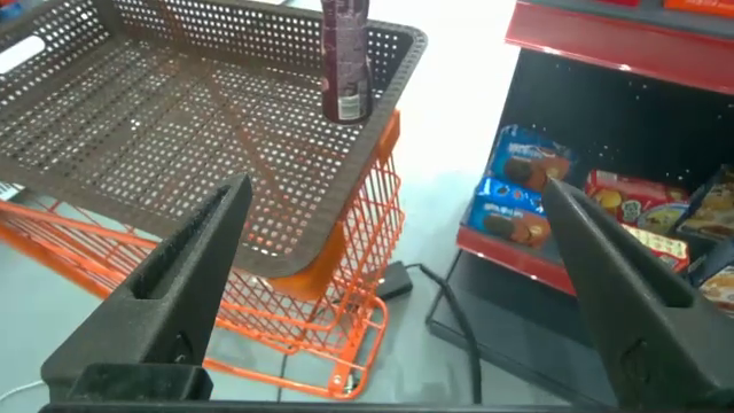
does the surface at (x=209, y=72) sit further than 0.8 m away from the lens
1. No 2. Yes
1
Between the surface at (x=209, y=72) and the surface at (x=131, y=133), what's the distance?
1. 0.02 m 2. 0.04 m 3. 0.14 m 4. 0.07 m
3
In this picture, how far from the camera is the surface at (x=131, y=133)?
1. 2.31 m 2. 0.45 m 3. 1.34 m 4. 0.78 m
2
